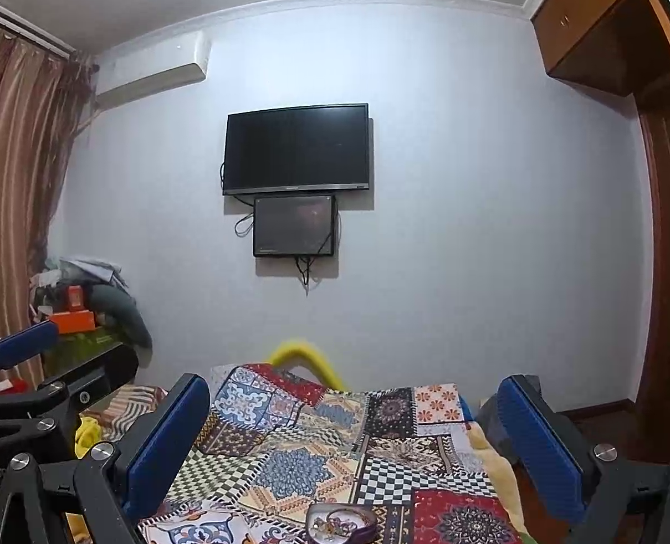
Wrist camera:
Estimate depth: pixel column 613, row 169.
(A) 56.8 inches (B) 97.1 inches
(A) 56.8 inches

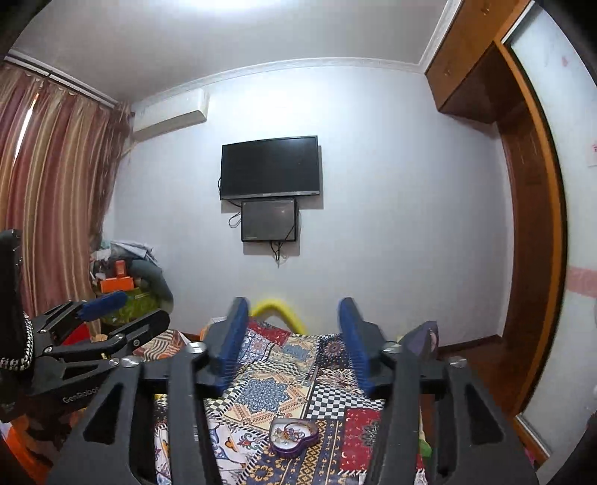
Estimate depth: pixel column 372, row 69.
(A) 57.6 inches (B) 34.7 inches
(A) 57.6 inches

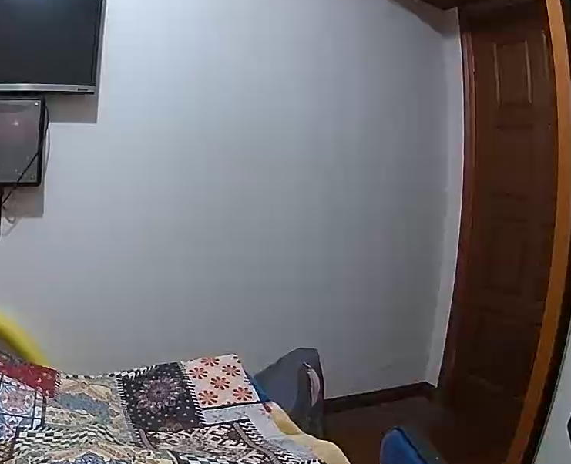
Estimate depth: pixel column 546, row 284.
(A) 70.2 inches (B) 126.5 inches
(A) 70.2 inches

